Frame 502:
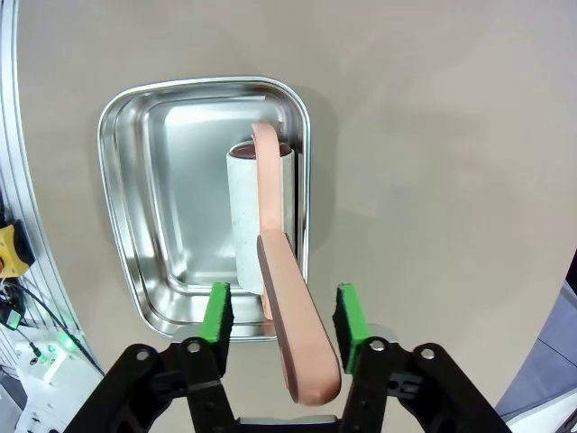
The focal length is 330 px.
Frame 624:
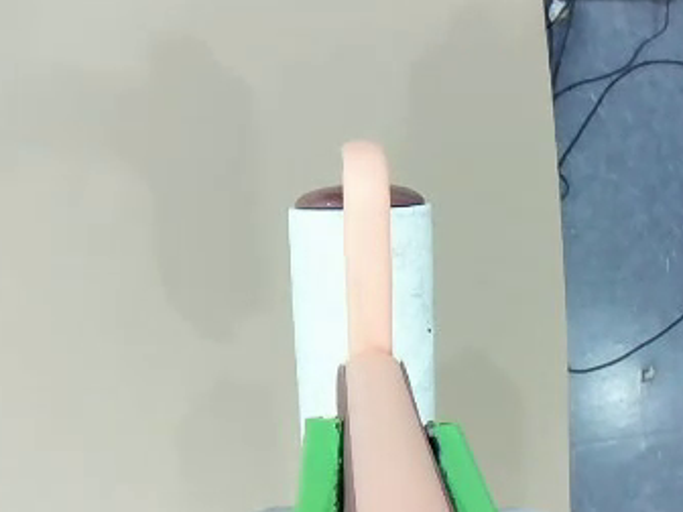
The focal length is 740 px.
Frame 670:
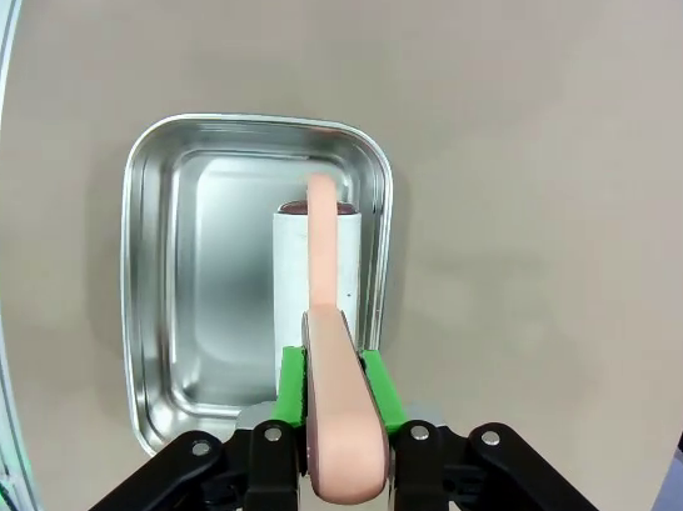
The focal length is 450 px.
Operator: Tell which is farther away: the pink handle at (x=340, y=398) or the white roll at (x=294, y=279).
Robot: white roll
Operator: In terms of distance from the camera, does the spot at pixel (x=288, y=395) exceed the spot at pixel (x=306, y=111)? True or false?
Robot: false
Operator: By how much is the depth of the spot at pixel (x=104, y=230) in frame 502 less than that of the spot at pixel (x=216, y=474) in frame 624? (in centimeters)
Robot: 12.8
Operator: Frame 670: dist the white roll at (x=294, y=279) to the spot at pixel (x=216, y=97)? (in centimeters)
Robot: 12.0
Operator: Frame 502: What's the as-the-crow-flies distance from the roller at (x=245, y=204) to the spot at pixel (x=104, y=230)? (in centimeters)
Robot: 14.4
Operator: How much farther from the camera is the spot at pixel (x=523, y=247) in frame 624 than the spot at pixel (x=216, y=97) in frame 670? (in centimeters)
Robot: 12.1
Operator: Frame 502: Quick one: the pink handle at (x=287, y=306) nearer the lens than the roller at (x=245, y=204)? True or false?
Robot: true
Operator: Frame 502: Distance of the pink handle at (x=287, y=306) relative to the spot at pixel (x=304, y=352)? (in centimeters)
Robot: 2.7
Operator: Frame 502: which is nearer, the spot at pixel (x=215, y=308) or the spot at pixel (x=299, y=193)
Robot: spot at pixel (x=215, y=308)
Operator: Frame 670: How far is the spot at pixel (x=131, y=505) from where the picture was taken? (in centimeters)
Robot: 7.5
